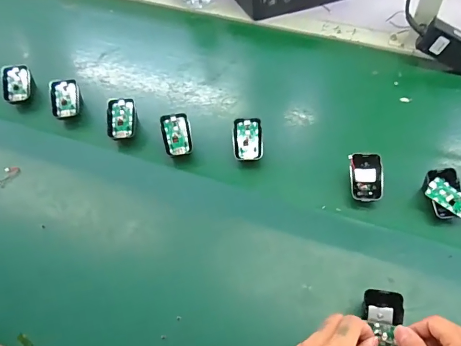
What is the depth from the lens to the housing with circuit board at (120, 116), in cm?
58.3
